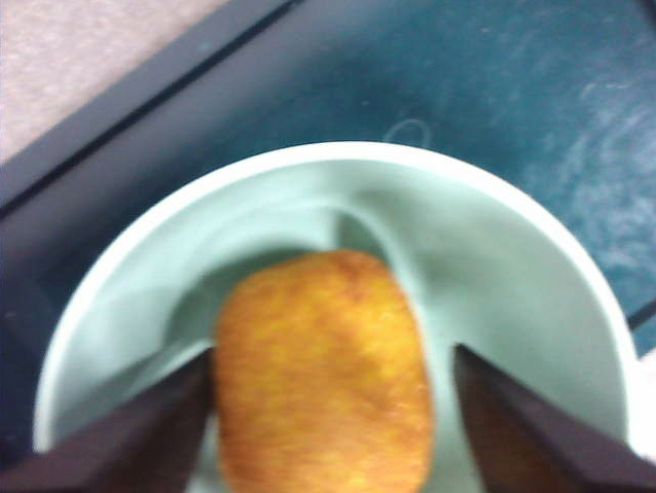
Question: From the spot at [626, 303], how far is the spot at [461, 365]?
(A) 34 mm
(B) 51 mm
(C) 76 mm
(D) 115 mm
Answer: C

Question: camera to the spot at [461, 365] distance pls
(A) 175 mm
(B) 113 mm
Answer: B

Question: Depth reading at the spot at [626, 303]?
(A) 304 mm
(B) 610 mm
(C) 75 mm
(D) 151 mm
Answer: D

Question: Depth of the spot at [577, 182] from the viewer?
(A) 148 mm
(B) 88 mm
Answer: A

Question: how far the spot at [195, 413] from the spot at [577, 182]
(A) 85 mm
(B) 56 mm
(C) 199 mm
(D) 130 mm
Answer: D

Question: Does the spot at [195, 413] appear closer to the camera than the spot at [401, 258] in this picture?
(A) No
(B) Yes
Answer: B

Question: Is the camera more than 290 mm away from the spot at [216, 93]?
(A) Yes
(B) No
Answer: B

